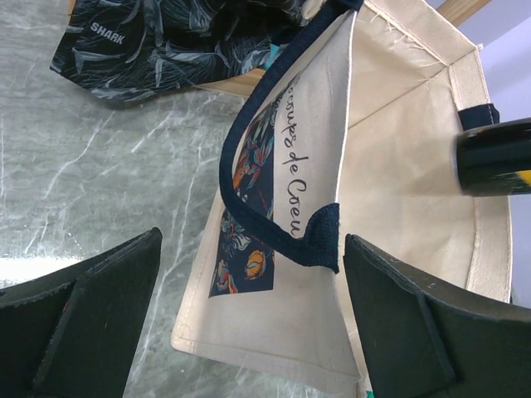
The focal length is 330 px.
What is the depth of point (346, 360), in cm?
15.0
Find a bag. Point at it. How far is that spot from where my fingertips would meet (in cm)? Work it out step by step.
Where the fingertips would meet: pixel (251, 239), depth ≈ 14.9 cm
Bag: pixel (371, 116), depth ≈ 42.1 cm
Ahead = object depth - fingertip depth = 42.1 - 14.9 = 27.2 cm
Right of the fingertips ≈ 14.5 cm
Down from the fingertips ≈ -12.8 cm
Distance = sqrt(ahead^2 + right^2 + down^2) = sqrt(27.2^2 + 14.5^2 + (-12.8)^2) = 33.4 cm
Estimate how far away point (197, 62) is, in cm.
40.0
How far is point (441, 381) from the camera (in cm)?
6.8
